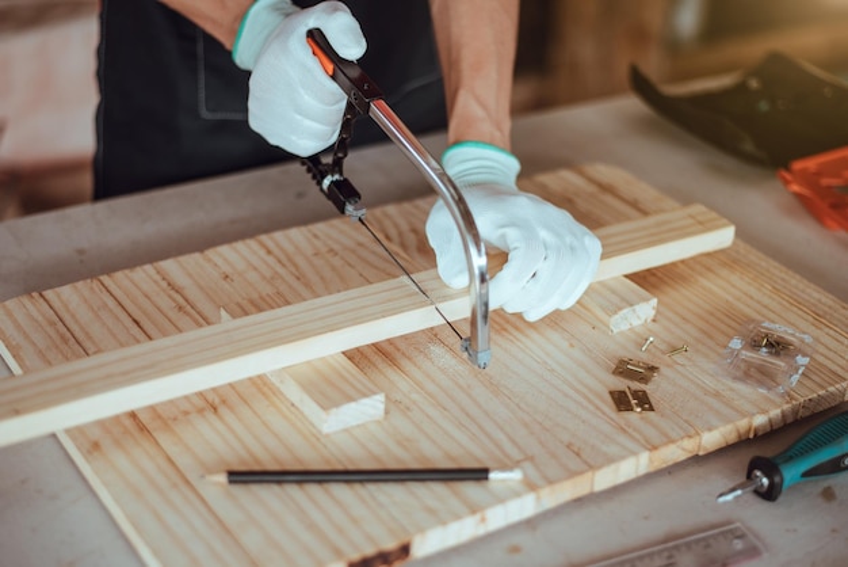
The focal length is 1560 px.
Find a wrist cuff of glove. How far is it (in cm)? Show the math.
Pixel: (480, 164)
Edges: (442, 159), (520, 170)
Span in the image = √((520 - 442)² + (170 - 159)²) = 79 px
True span ≈ 6.1 cm
Depth = focal length × true span / span in the image = 1560 × 6.1 / 79 = 120.5 cm
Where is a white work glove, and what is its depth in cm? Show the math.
Pixel: (514, 232)
Edges: (442, 158), (575, 301)
Span in the image = √((575 - 442)² + (301 - 158)²) = 195 px
True span ≈ 13.5 cm
Depth = focal length × true span / span in the image = 1560 × 13.5 / 195 = 108.0 cm
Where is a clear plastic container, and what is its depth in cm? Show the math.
Pixel: (767, 357)
Edges: (721, 360), (812, 354)
Span in the image = √((812 - 721)² + (360 - 354)²) = 91 px
True span ≈ 6.2 cm
Depth = focal length × true span / span in the image = 1560 × 6.2 / 91 = 106.3 cm
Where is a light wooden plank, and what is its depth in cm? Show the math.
Pixel: (321, 381)
Edges: (230, 305), (367, 422)
Span in the image = √((367 - 230)² + (422 - 305)²) = 180 px
True span ≈ 11.5 cm
Depth = focal length × true span / span in the image = 1560 × 11.5 / 180 = 99.7 cm
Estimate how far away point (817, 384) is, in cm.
105.1
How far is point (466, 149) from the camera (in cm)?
119.6
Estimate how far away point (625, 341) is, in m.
1.093
